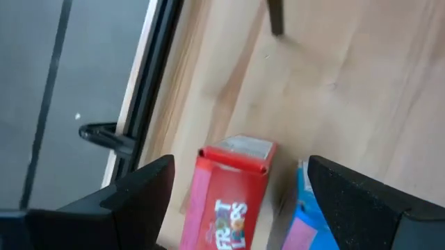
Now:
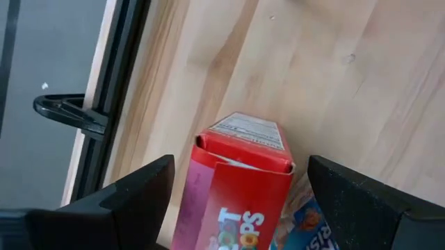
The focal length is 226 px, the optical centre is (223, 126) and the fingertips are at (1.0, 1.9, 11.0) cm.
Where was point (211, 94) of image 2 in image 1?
[219, 120]
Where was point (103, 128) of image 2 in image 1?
[131, 149]
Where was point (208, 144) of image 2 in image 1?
[207, 154]
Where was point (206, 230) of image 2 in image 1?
[207, 217]
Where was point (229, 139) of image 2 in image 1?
[223, 151]
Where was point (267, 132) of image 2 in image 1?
[258, 147]
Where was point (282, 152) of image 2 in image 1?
[262, 160]
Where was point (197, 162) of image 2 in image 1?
[199, 168]
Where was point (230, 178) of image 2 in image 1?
[222, 178]
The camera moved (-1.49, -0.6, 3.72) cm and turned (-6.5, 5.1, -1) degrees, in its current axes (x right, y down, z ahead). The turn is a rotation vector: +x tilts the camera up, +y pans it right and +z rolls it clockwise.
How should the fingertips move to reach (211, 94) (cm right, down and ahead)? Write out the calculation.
In image 1: (219, 120)
Lens distortion: small
Without the rotation = (219, 120) rotated by (6.5, -5.1, 1) degrees = (199, 94)
Disparity in x = 199 − 211 = -12 px
Pixels from centre = 199 − 223 = -24 px
Depth = (focal length × move right − pixels from centre × move ahead) / disparity = (226 × (-1.49) − (-24) × 3.72) / (-12) = (-336.74 − (-89.28)) / (-12) = -247.46 / (-12) = 20.6 cm
Right of the camera = (x − centre x) × depth / focal length = (211 − 223) × 20.6 / 226 = -1.1 cm
Down from the camera = (y − centre y) × depth / focal length = (94 − 126) × 20.6 / 226 = -2.9 cm
From the fingertips = (right, down, depth) − fingertips = (-1.1, -2.9, 20.6) − (1.0, 1.9, 11.0) = (-2.1, -4.8, 9.6) cm
Between the fingers? no
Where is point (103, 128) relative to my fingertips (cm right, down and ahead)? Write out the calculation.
In image 1: (131, 149)
Lens distortion: small
Without the rotation = (131, 149) rotated by (6.5, -5.1, 1) degrees = (107, 122)
Disparity in y = 122 − 128 = -6 px, too small to triangulate
Estimated depth ≈ 20.6 cm
Right of the camera = (x − centre x) × depth / focal length = (103 − 223) × 20.6 / 226 = -10.9 cm
Down from the camera = (y − centre y) × depth / focal length = (128 − 126) × 20.6 / 226 = 0.2 cm
From the fingertips = (right, down, depth) − fingertips = (-10.9, 0.2, 20.6) − (1.0, 1.9, 11.0) = (-11.9, -1.7, 9.6) cm
Between the fingers? no
